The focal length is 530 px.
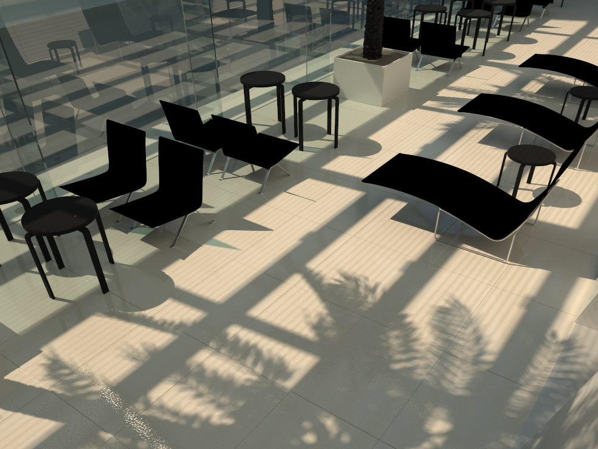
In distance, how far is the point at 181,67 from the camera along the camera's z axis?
315 inches

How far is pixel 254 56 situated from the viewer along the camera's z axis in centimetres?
920

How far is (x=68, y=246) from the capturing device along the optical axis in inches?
236

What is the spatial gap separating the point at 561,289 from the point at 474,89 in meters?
5.96

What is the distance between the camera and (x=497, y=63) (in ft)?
38.1

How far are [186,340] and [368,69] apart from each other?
637 cm

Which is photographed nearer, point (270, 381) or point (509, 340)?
point (270, 381)

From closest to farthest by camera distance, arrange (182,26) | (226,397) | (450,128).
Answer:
(226,397) < (182,26) < (450,128)

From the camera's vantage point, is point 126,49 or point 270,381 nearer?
point 270,381

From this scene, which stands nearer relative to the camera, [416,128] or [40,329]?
[40,329]

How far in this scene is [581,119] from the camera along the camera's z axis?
893 centimetres

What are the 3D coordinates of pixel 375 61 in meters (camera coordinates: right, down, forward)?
(1.31, -2.72, 9.66)

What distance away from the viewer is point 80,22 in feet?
21.7

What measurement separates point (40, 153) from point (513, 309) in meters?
5.22

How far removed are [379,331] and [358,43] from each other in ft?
27.4

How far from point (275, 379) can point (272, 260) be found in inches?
67.8

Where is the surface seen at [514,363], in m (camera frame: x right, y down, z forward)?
(1.82, 1.16, 4.31)

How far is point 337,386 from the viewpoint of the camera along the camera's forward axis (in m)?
4.13

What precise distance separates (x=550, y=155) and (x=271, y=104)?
4916 millimetres

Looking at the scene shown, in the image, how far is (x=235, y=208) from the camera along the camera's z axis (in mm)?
6682

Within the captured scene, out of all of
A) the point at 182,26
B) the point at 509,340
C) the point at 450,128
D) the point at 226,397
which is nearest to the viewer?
the point at 226,397

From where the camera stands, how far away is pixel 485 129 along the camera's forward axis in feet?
28.4

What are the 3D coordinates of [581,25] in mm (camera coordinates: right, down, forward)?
(6980, -4810, 14156)
